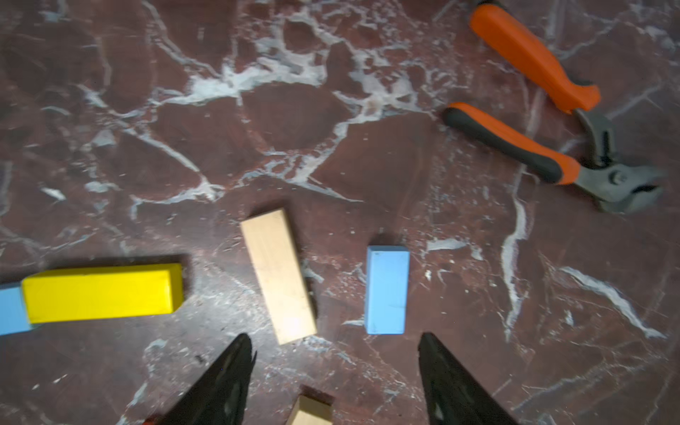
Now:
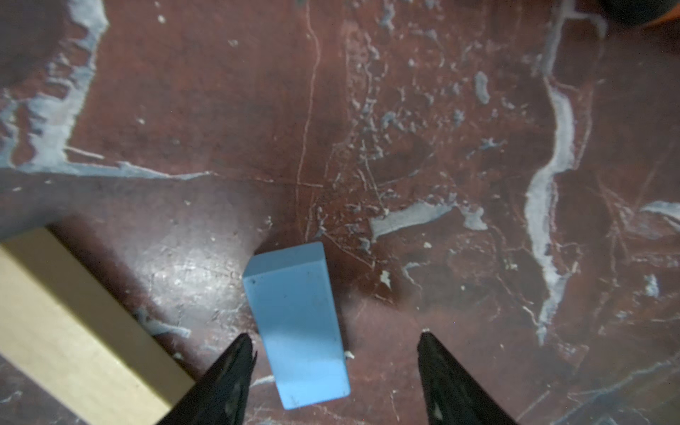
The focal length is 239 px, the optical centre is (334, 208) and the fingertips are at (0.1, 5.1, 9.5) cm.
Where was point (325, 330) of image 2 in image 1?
[400, 291]
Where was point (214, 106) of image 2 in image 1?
[374, 174]
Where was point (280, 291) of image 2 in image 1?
[386, 262]
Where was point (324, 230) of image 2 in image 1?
[405, 241]
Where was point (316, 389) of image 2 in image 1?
[387, 324]
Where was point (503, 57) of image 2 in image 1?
[495, 182]
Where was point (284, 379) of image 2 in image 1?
[373, 312]
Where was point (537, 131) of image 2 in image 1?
[508, 217]
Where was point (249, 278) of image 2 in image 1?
[374, 252]
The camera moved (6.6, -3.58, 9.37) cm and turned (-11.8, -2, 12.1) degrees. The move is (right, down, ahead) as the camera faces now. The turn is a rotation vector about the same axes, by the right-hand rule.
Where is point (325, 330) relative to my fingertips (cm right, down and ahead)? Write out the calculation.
In image 1: (400, 291)
Lens distortion: small
With the camera's turn undone = (400, 291) rotated by (11.8, 2, -12.1) degrees = (416, 224)
Shift in y = 224 - 330 = -106 px
Pixels from centre = 224 - 208 = 16 px
Depth = (focal length * move down - pixels from centre * move ahead) / shift = (239 * (-3.58) - 16 * 9.37) / (-106) = (-855.62 - 149.92) / (-106) = -1005.54 / (-106) = 9.5 cm
Right of the camera: about -0.3 cm
Down from the camera: about 4.5 cm
Offset = (right, down, depth) - fingertips = (-0.3, 4.5, 9.5) - (0.1, 5.1, 9.5) = (-0.4, -0.6, 0.0) cm
Between the fingers? yes
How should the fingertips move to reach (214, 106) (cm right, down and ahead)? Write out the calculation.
In image 1: (374, 174)
Lens distortion: small
With the camera's turn undone = (374, 174) rotated by (11.8, 2, -12.1) degrees = (371, 112)
Shift in x = 371 - 214 = 157 px
Pixels from centre = 371 - 334 = 37 px
Depth = (focal length * move right - pixels from centre * move ahead) / shift = (239 * 6.6 - 37 * 9.37) / 157 = (1577.4 - 346.69) / 157 = 1230.71 / 157 = 7.8 cm
Right of the camera: about -4.0 cm
Down from the camera: about -3.1 cm
Offset = (right, down, depth) - fingertips = (-4.0, -3.1, 7.8) - (0.1, 5.1, 9.5) = (-4.1, -8.2, -1.7) cm
Between the fingers? no
